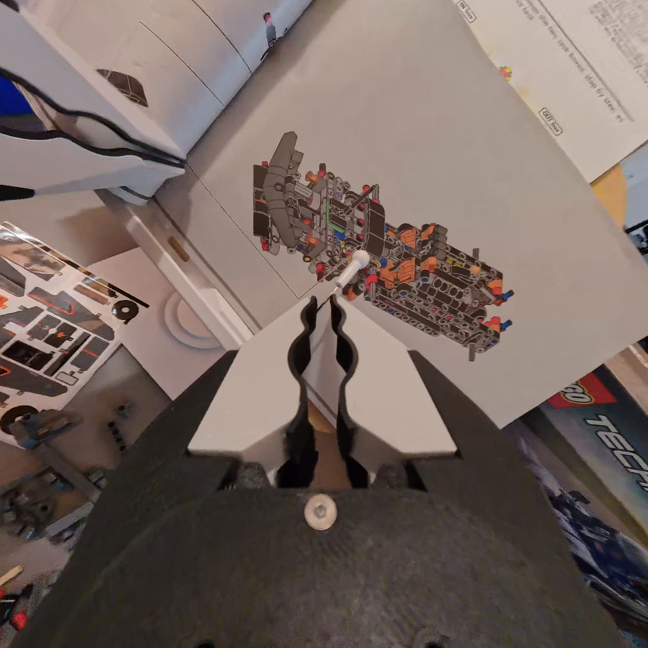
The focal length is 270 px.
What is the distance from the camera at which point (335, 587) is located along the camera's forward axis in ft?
0.135

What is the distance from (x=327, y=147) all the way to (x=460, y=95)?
0.073 metres

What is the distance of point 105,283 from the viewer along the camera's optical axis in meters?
0.298

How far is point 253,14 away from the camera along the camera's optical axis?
0.427 ft

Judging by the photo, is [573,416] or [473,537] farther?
[573,416]

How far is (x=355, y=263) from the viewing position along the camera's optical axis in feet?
0.512

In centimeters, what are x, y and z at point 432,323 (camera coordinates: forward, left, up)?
(16.1, -6.4, 0.0)

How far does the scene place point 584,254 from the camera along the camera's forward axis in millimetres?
146

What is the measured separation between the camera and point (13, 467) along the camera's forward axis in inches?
8.70

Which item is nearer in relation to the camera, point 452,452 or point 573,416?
point 452,452

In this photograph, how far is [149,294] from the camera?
1.033ft

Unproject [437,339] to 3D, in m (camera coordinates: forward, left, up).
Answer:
(0.162, -0.068, -0.009)

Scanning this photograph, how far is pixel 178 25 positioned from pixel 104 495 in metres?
0.192

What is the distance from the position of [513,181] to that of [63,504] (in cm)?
39.7

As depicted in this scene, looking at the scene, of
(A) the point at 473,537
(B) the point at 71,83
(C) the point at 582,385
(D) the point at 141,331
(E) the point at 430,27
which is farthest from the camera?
(D) the point at 141,331

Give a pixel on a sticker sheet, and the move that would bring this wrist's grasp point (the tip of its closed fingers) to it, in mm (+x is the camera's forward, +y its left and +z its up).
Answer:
[52,315], offset (115, 268, -7)

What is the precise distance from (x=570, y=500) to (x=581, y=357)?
208 millimetres

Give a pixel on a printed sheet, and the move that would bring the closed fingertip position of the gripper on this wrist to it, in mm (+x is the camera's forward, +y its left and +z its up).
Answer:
(578, 70), offset (-9, -134, 119)

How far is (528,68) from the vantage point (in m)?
0.143
